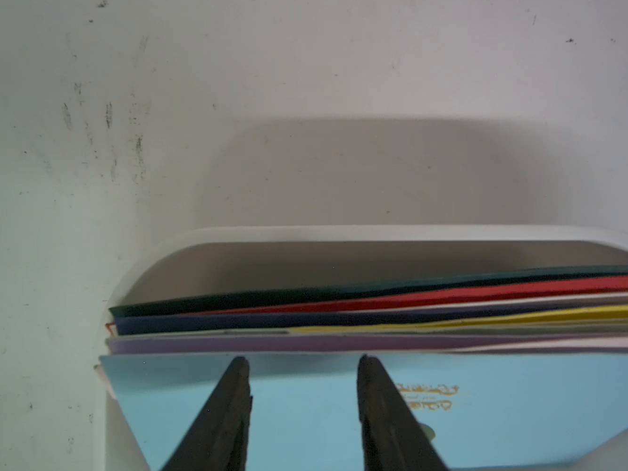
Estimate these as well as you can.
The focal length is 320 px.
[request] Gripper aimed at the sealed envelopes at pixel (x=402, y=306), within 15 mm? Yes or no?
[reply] no
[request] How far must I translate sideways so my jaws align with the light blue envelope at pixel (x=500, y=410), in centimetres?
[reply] right 7.7 cm
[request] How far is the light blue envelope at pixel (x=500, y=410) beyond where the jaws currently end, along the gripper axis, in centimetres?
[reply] about 1.6 cm
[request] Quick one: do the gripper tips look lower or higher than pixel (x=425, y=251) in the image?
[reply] lower
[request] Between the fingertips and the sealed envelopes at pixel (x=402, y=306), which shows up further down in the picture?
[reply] the fingertips
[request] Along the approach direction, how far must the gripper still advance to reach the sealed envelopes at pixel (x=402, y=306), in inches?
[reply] about 1.2 in
